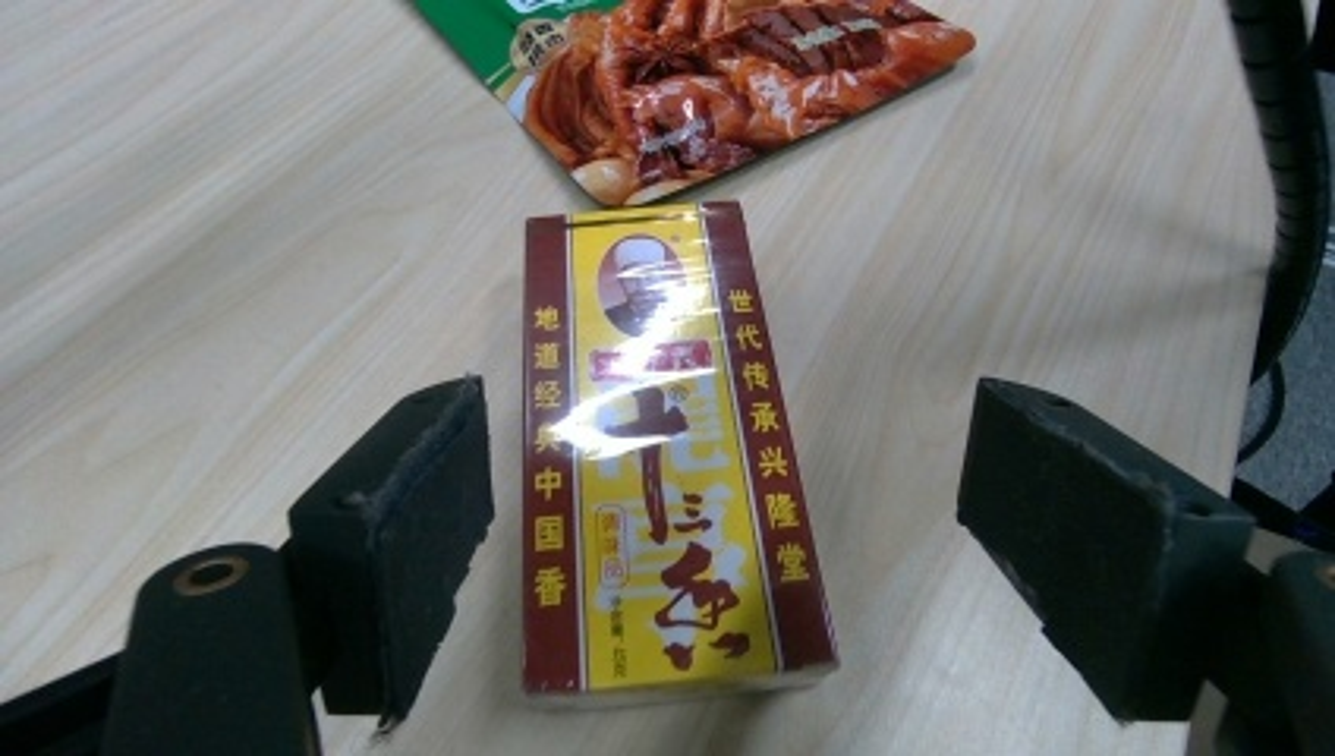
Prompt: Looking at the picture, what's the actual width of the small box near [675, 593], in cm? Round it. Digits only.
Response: 6

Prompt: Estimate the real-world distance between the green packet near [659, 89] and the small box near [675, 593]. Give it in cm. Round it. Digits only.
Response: 17

